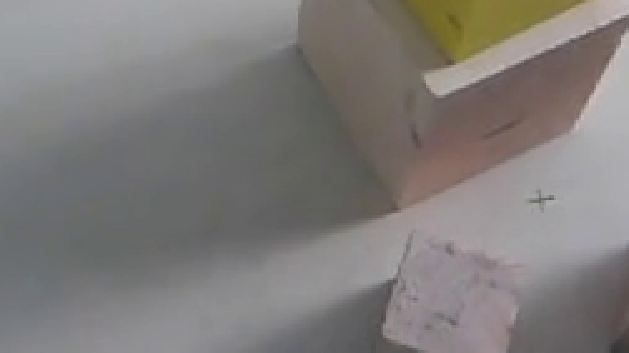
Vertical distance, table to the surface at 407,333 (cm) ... 4.1
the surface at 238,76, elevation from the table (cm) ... 0.0
